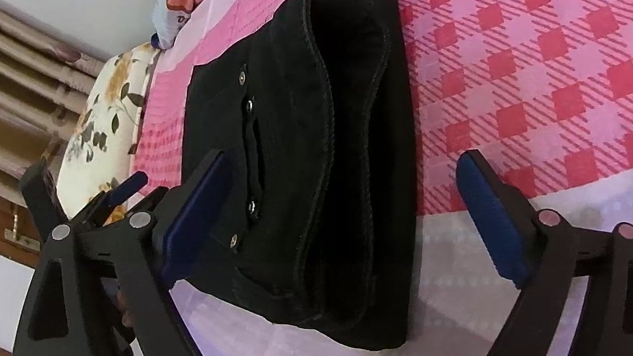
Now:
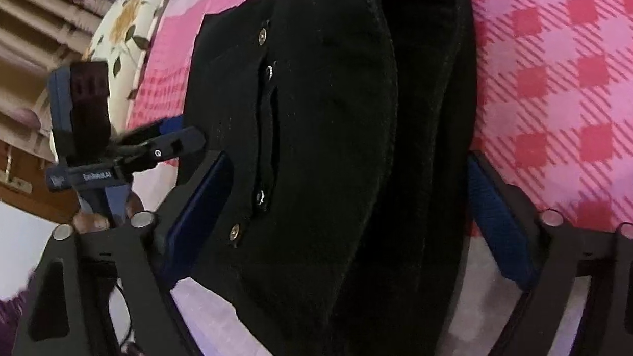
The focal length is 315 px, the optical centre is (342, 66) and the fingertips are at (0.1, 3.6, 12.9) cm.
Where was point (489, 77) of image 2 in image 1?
[420, 85]
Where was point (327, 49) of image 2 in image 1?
[287, 81]
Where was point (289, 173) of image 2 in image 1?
[273, 183]
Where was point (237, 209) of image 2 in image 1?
[234, 222]
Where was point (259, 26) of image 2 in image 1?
[239, 70]
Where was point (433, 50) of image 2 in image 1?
[366, 72]
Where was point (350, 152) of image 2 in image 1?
[308, 149]
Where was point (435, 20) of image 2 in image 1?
[367, 49]
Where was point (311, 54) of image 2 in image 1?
[278, 86]
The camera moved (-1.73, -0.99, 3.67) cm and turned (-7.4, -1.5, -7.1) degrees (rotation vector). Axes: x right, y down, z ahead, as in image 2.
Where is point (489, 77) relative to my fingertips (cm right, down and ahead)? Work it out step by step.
In image 1: (420, 85)
Lens distortion: too large to triangulate
Depth by eye ≈ 12.0 cm
Right of the camera ≈ 6.1 cm
Down from the camera ≈ 0.4 cm
Offset = (right, down, depth) − fingertips = (6.1, 0.4, 12.0) − (0.1, 3.6, 12.9) = (6.0, -3.2, -0.9) cm
If I closed now, would that point be between the fingertips? no
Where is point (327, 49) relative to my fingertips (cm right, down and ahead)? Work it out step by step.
In image 1: (287, 81)
Lens distortion: small
Without the rotation = (287, 81) rotated by (7.4, 1.5, 7.1) degrees = (296, 34)
Shift in x = 296 − 327 = -31 px
Pixels from centre = 296 − 342 = -46 px
Depth = (focal length × move right − pixels from centre × move ahead) / shift = (315 × (-1.73) − (-46) × 3.67) / (-31) = (-544.95 − (-168.82)) / (-31) = -376.13 / (-31) = 12.1 cm
Right of the camera = (x − centre x) × depth / focal length = (327 − 342) × 12.1 / 315 = -0.6 cm
Down from the camera = (y − centre y) × depth / focal length = (49 − 66) × 12.1 / 315 = -0.7 cm
Offset = (right, down, depth) − fingertips = (-0.6, -0.7, 12.1) − (0.1, 3.6, 12.9) = (-0.7, -4.3, -0.8) cm
If I closed now, would that point be between the fingertips? no
